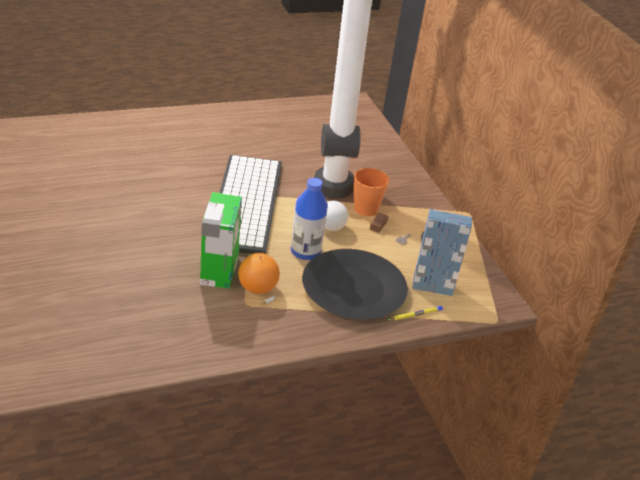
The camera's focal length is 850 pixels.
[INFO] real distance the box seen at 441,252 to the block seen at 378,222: 0.8ft
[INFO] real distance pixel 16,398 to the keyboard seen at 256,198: 2.4ft
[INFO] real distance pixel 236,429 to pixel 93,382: 3.6ft
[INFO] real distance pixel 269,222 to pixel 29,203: 1.7ft
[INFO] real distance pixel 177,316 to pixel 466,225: 1.9ft
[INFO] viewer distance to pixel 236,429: 8.3ft
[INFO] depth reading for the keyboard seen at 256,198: 6.4ft
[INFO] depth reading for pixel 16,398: 4.8ft
